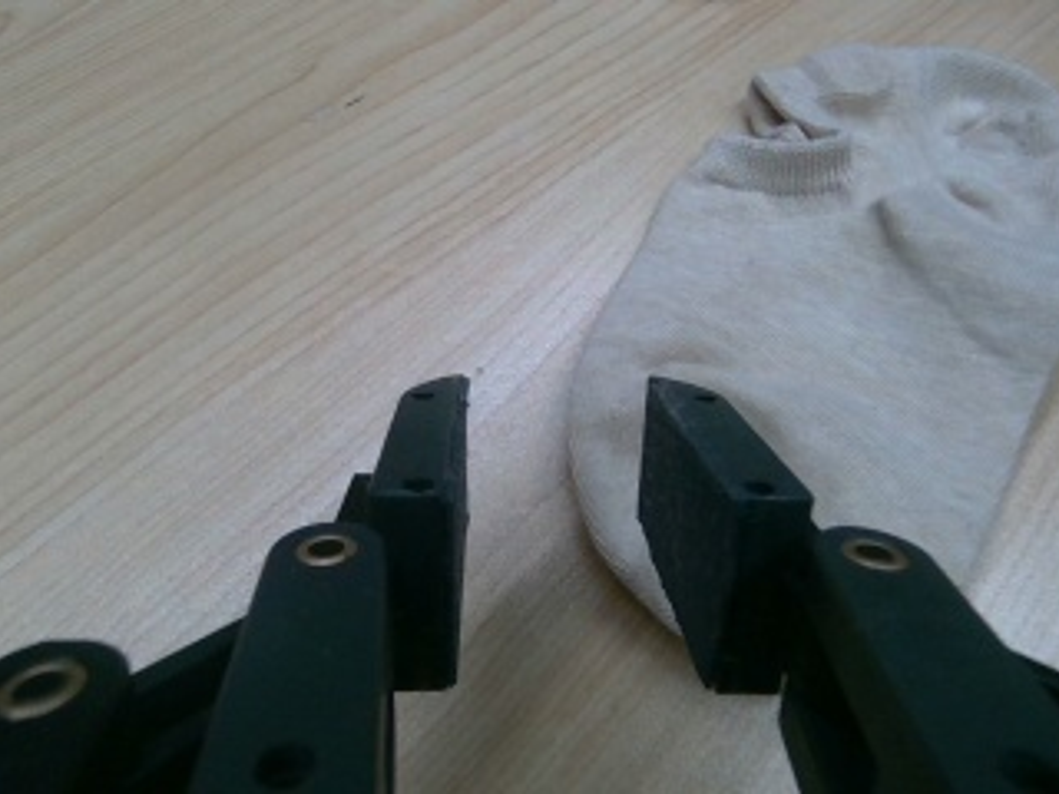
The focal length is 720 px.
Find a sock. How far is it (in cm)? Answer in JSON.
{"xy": [848, 289], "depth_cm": 16.1}
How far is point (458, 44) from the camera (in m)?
0.216
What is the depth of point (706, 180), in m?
0.183
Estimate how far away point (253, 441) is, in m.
0.147
